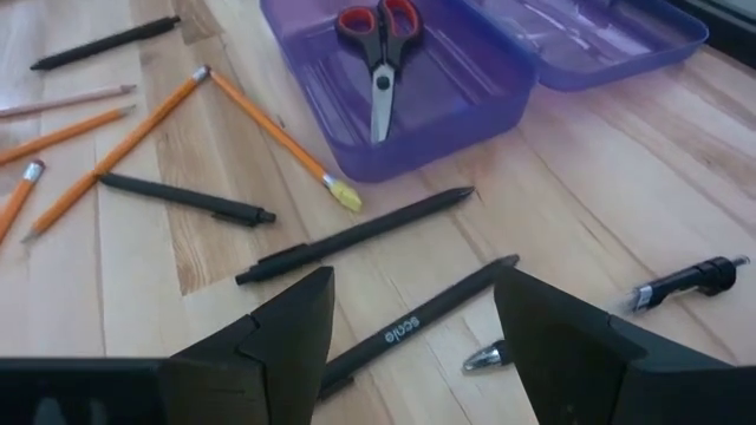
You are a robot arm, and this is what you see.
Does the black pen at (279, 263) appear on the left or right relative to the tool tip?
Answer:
left
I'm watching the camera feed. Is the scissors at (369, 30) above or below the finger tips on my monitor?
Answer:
above
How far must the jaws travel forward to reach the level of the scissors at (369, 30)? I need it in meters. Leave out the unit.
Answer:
0.269
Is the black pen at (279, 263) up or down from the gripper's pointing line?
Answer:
down
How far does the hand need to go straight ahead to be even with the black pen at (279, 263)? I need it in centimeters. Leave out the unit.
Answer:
9.3
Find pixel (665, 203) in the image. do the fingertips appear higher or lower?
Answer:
lower
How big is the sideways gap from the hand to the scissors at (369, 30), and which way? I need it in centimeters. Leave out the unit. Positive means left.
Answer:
2.2
